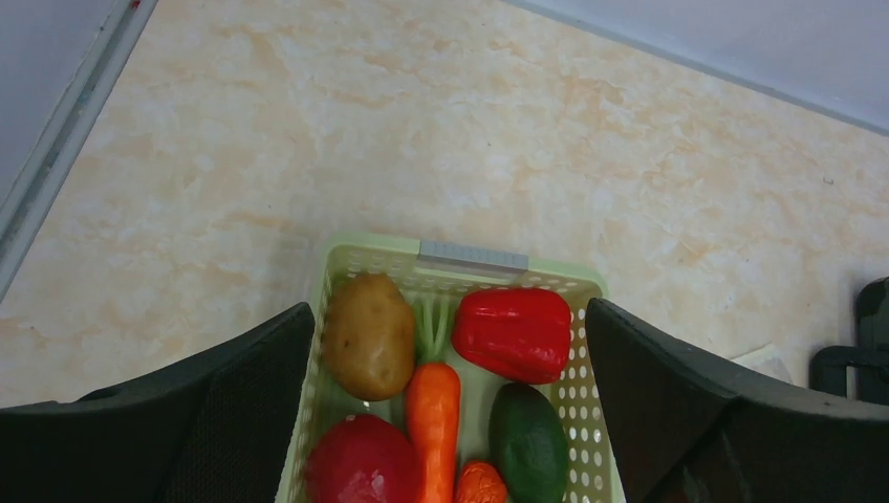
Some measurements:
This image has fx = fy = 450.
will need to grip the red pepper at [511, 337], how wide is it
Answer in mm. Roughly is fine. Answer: 85
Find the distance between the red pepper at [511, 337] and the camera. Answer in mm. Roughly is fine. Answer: 326
